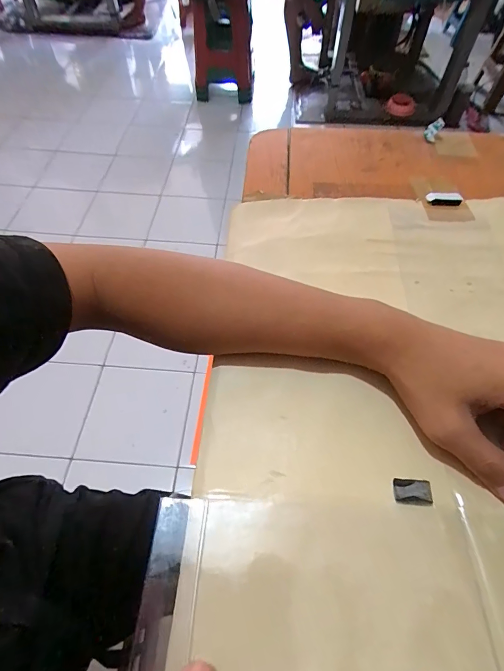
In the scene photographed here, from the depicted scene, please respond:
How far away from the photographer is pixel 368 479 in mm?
222

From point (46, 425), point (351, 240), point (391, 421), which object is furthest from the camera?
point (46, 425)

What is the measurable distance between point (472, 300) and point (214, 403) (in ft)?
0.77

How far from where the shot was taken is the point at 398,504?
215 millimetres

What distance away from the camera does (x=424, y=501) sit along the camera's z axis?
213 mm

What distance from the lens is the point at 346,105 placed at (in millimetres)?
2425

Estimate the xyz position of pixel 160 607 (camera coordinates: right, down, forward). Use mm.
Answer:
(-49, 147, 195)

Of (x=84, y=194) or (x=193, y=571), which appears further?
(x=84, y=194)

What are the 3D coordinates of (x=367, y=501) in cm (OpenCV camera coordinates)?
(6.9, 10.0, 21.7)

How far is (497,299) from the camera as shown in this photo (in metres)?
0.31

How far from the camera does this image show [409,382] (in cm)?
22.4

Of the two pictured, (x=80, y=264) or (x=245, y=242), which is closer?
(x=80, y=264)

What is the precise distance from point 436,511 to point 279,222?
0.910ft

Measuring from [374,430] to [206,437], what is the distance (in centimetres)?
11.2

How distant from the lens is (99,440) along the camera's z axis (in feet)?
3.58

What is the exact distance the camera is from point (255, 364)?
27.3cm

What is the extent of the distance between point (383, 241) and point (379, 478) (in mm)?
220

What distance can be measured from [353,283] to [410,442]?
144 millimetres

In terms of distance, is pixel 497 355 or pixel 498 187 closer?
pixel 497 355

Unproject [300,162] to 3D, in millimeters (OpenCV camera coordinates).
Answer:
(58, -208, 432)

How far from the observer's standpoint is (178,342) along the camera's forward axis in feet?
0.88

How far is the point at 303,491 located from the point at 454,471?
0.10 meters

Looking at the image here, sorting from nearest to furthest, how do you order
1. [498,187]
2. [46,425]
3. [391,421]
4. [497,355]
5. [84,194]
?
[497,355]
[391,421]
[498,187]
[46,425]
[84,194]
